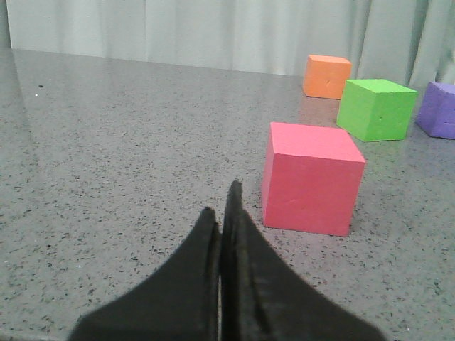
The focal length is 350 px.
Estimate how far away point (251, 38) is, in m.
0.72
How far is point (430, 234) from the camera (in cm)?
26.4
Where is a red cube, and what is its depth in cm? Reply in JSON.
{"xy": [315, 163], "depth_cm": 23.0}
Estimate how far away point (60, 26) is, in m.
0.73
